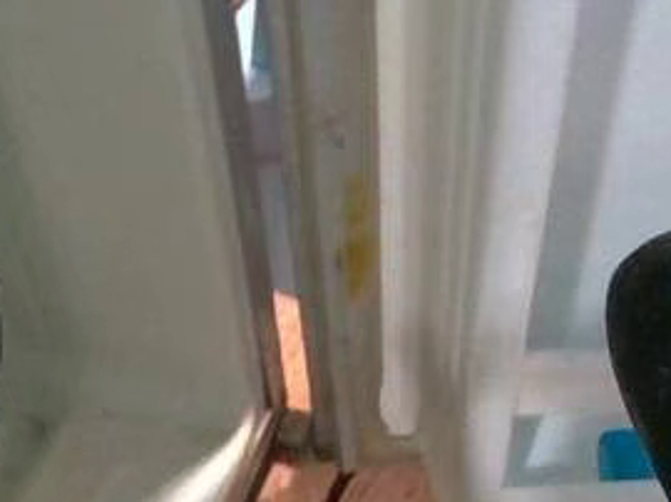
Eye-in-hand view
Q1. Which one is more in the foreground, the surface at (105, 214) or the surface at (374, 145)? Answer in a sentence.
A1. Of the surface at (105, 214) and the surface at (374, 145), the lower depth value goes to the surface at (374, 145).

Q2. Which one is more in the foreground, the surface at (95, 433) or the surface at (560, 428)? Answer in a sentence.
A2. Of the surface at (95, 433) and the surface at (560, 428), the lower depth value goes to the surface at (560, 428).

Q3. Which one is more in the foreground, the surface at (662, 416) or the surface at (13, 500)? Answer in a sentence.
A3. Of the surface at (662, 416) and the surface at (13, 500), the lower depth value goes to the surface at (662, 416).

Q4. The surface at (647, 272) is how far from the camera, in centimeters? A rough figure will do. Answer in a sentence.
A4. The camera sees the surface at (647, 272) at a depth of 10 centimeters.

